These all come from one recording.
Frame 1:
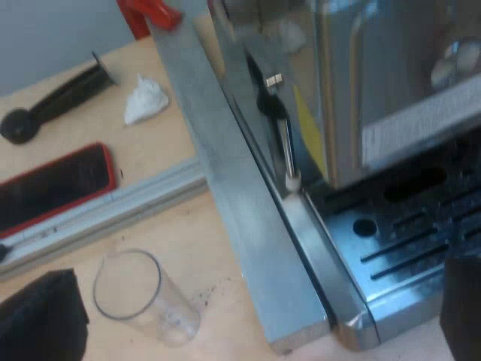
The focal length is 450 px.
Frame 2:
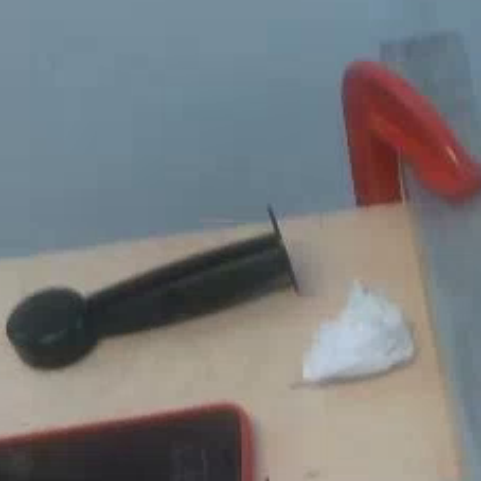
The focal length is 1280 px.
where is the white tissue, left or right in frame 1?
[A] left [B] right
A
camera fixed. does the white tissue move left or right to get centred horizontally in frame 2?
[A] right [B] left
B
